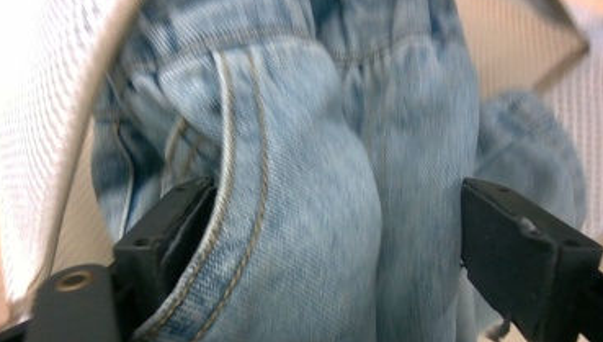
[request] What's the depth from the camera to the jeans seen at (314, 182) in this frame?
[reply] about 8.0 cm
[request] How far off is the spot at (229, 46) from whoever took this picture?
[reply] about 8.4 cm
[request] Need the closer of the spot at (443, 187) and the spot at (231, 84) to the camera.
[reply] the spot at (231, 84)
